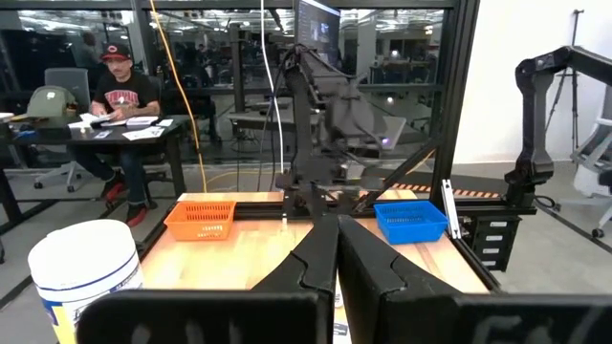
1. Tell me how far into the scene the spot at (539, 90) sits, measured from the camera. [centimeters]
73.3 cm
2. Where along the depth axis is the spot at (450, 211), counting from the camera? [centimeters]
74.7 cm
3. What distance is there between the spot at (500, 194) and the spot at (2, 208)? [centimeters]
358.0 cm
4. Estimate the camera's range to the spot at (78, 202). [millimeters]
2783 mm
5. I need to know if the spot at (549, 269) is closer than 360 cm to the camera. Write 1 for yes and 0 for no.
1
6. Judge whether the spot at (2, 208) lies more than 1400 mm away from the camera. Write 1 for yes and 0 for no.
1
